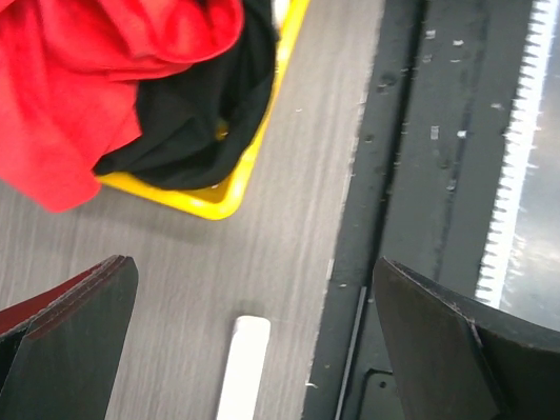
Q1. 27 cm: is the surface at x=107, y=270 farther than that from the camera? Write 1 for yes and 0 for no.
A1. 0

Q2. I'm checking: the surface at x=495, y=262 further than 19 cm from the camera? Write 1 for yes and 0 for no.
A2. 1

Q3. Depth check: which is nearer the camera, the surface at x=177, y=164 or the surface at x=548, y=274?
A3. surface at x=177, y=164

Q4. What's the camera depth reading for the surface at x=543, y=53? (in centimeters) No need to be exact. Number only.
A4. 41

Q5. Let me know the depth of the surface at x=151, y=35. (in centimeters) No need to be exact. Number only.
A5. 21

